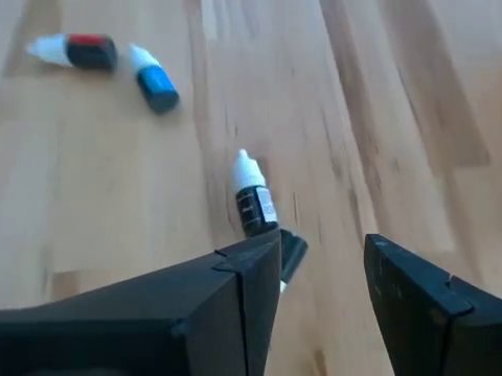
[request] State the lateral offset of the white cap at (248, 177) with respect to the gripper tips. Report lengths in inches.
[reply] 1.4 inches to the left.
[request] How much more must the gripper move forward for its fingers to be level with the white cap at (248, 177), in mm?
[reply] 79 millimeters forward.
